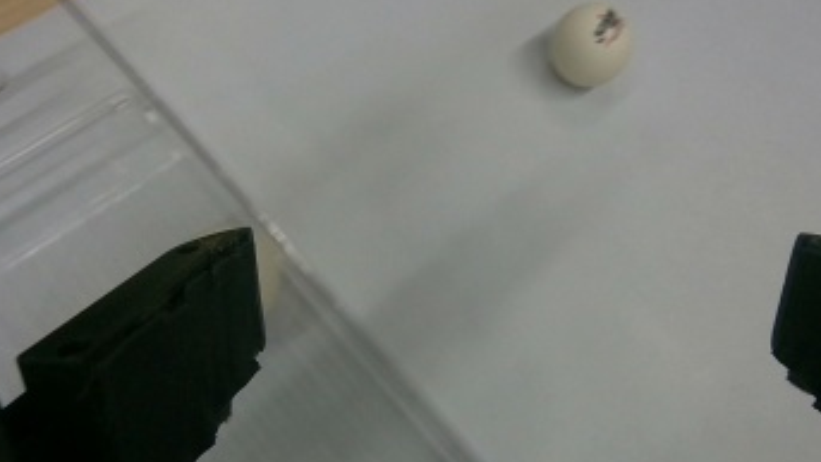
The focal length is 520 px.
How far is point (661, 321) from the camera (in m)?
0.24
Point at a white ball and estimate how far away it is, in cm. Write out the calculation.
Position in the image: (590, 41)
Endpoints: (591, 5), (591, 87)
Span in the image = 87 - 5 = 82 px
Real span ~ 3.7 cm
Depth = focal length * real span / span in the image = 520 * 3.7 / 82 = 23.5 cm
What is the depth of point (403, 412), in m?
0.22
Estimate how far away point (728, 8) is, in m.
0.30
